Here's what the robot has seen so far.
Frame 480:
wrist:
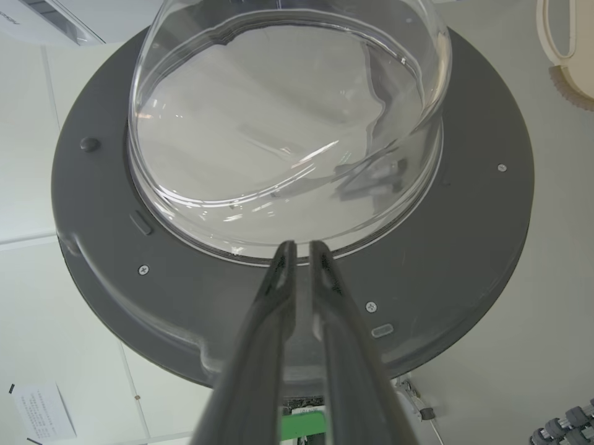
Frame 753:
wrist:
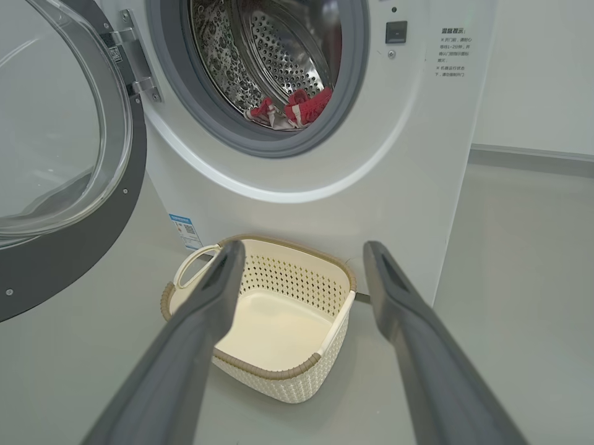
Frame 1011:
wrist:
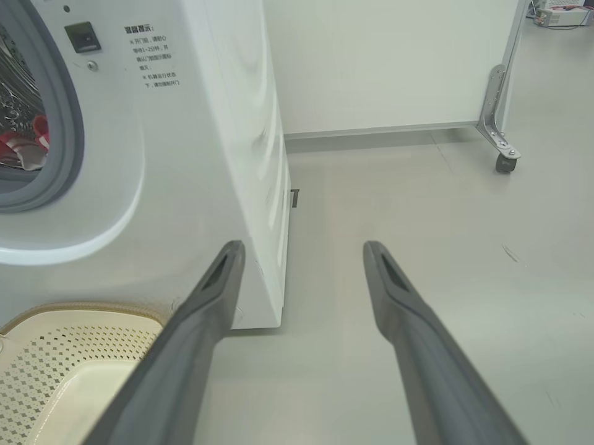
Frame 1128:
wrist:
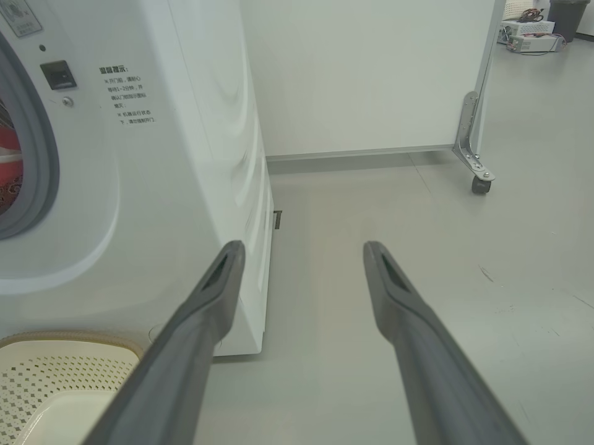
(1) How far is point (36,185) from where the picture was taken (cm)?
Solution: Estimated at 29.0cm.
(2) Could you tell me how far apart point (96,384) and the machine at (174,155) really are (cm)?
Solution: roughly 42.0cm
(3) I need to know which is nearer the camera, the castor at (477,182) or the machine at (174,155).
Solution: The machine.
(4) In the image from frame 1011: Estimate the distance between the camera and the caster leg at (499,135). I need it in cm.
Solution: Roughly 82.3cm.
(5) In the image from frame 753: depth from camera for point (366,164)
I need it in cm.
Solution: Maybe 41.8cm.
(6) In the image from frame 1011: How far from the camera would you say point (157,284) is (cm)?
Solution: Its depth is about 41.2cm.
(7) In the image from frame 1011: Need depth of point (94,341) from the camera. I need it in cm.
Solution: Around 46.7cm.
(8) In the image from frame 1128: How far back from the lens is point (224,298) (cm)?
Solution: The camera is 8.1cm from point (224,298).
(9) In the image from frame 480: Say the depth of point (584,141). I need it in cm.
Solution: Its depth is about 49.0cm.
